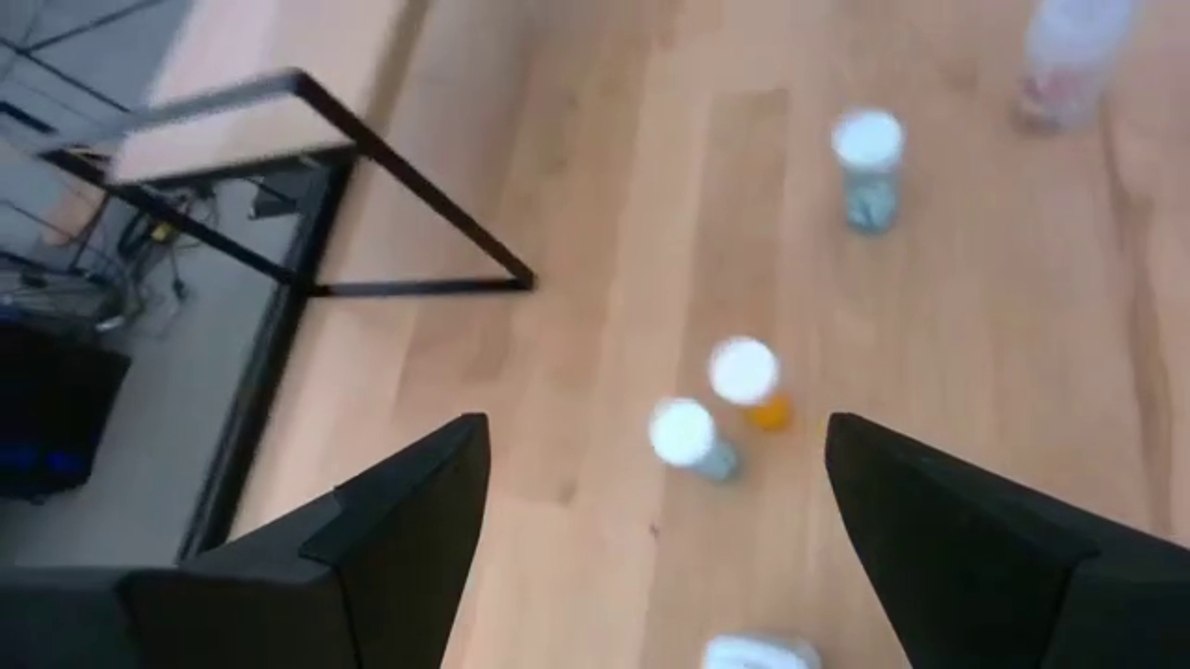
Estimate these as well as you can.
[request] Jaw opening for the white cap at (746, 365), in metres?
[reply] 0.027 metres
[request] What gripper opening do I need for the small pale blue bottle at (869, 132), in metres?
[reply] 0.023 metres
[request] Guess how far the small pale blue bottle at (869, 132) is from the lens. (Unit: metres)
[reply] 0.249 metres
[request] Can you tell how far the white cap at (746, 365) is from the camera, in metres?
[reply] 0.236 metres
